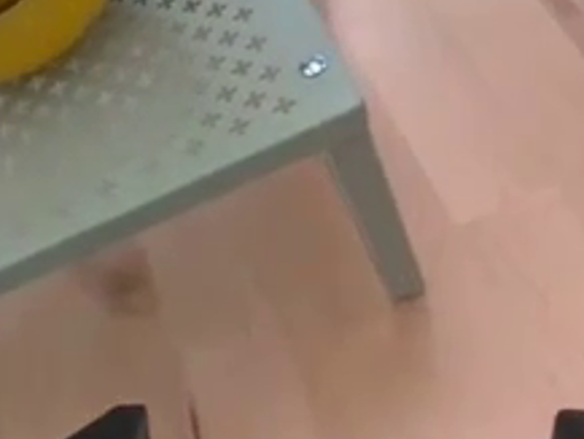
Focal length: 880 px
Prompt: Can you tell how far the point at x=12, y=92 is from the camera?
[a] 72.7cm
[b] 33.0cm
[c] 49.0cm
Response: b

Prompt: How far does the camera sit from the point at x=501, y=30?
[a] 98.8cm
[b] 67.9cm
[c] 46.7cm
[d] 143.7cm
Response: c

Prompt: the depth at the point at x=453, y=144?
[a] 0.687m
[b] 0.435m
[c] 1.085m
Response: b

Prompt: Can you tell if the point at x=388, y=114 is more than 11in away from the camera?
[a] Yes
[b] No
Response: a

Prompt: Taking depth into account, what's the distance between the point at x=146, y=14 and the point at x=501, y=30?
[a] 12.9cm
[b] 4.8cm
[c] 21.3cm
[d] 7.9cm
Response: c

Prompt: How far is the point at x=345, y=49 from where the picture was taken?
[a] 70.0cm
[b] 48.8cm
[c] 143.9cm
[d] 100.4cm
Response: b

